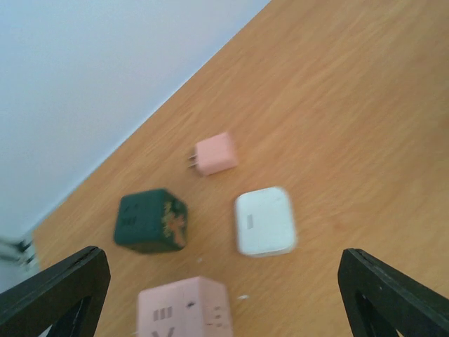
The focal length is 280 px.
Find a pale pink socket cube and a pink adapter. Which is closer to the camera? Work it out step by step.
Pale pink socket cube: at (191, 307), depth ≈ 21.0 cm
Pink adapter: at (214, 156), depth ≈ 31.8 cm
Compare the depths: 21.0 < 31.8
Closer to the camera: pale pink socket cube
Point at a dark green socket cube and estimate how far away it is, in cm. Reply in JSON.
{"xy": [151, 219], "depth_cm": 27.1}
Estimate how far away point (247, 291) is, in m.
0.257
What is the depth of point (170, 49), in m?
0.413
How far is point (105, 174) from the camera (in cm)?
42.4
